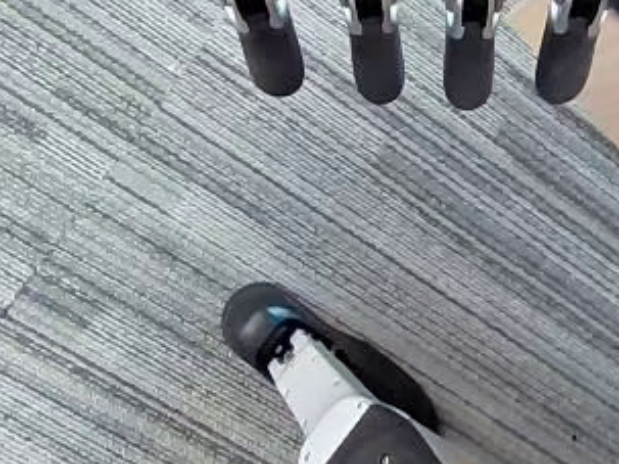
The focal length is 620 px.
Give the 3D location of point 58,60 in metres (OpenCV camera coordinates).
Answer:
(-0.177, -0.126, 0.501)

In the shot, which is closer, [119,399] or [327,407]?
[327,407]

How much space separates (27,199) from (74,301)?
80 mm

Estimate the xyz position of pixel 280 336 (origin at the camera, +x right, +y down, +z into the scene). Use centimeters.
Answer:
(-1.8, 7.4, 46.2)

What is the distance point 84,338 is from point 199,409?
0.317ft

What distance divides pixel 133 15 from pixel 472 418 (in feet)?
1.349

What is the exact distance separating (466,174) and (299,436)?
0.247 meters

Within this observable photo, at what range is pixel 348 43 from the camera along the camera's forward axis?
50.4cm

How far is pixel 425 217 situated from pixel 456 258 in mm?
43

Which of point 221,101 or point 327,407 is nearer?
point 327,407

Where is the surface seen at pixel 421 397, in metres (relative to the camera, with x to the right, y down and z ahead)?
(0.092, 0.134, 0.502)

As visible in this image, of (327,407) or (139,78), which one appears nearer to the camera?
(327,407)

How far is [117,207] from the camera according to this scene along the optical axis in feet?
1.646

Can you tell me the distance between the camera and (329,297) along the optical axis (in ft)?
1.647

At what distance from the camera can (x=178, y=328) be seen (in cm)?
50.2

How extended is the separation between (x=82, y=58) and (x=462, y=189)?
0.303 metres

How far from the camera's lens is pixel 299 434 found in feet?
1.642

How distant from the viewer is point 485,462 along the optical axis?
0.501 m

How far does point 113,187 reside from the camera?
0.502 metres

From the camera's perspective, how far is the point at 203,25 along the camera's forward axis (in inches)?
19.76

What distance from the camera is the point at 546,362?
0.503 m
